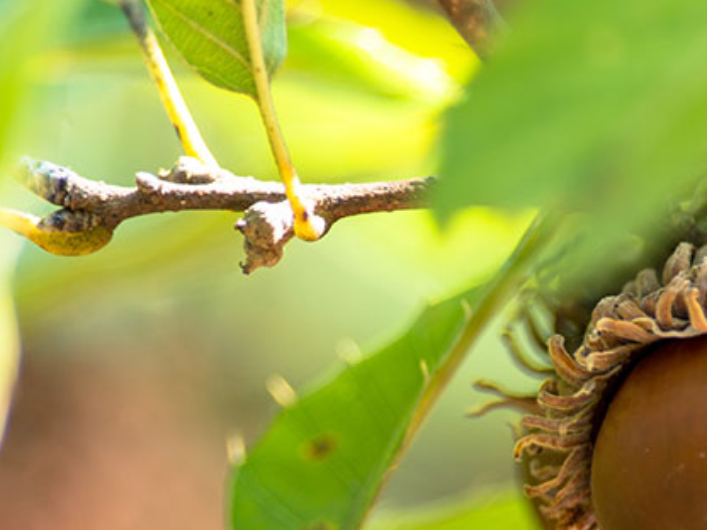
What's the z-distance of the grey branch at [208, 192] from the camera? Use cm. Number only.
=> 15.8
